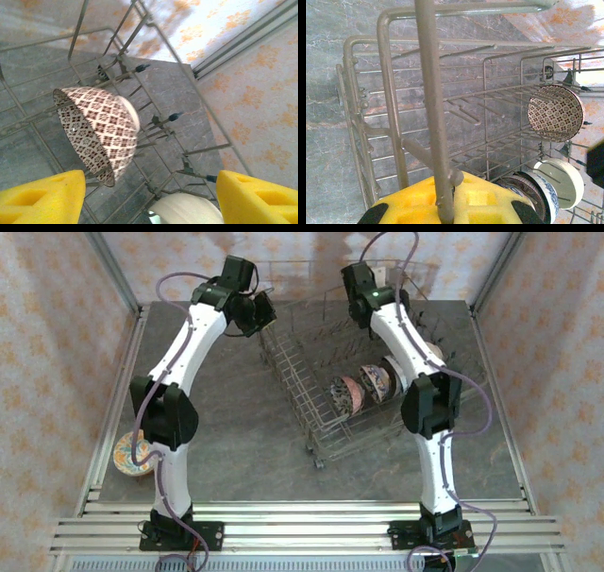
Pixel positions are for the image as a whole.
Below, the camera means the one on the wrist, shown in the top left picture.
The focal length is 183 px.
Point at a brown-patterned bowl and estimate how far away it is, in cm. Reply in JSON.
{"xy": [100, 128], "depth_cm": 15.0}
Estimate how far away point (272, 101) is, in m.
0.40
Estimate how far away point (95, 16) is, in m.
0.28
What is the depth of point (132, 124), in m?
0.18
